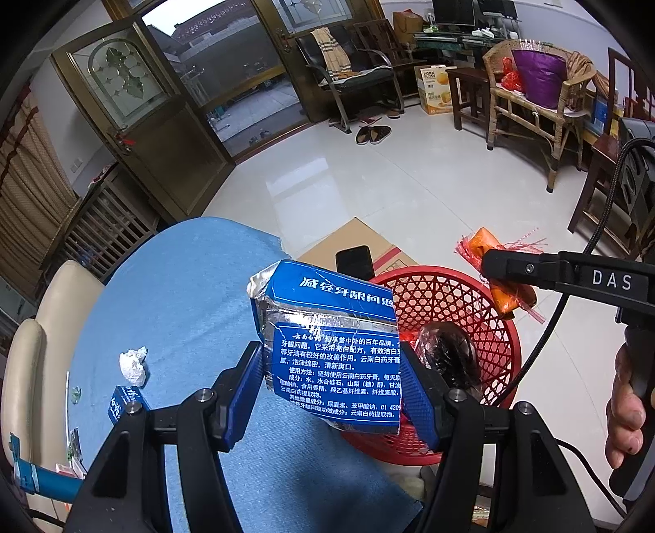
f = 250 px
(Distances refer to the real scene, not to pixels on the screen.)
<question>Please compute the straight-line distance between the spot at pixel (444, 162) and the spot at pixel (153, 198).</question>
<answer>Just about 2.09 meters.</answer>
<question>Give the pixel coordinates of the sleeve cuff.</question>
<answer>I can't answer that: there isn't a sleeve cuff in the photo.</answer>
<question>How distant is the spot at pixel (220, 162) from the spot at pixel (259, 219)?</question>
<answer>1.15 meters or so.</answer>
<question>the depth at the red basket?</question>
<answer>Approximately 0.29 meters.</answer>
